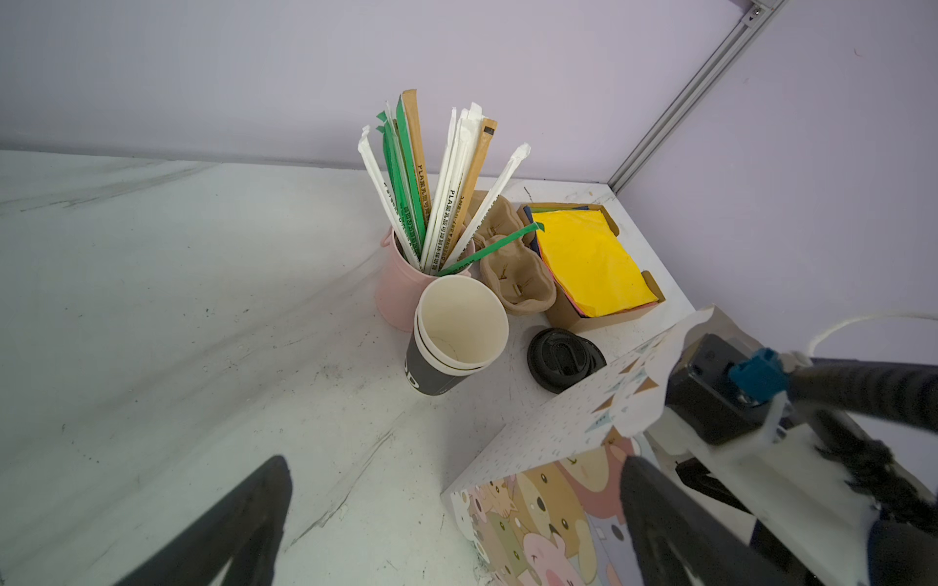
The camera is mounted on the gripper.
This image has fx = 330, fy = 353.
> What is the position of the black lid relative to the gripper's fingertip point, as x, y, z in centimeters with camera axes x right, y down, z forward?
(14.1, 3.7, 35.3)
